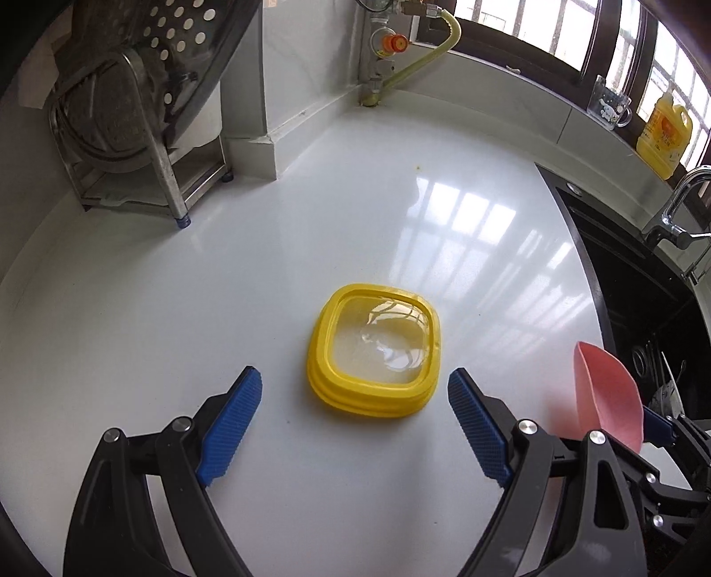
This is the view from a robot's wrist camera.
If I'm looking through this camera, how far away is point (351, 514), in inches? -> Around 3.8 inches.
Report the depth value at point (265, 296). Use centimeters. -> About 16.2 centimeters.
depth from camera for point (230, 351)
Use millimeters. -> I'd say 139 millimeters.
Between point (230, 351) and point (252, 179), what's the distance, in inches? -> I'd say 6.9 inches.
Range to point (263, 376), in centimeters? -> I'd estimate 13.4 centimeters.
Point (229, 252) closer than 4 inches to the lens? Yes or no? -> No.
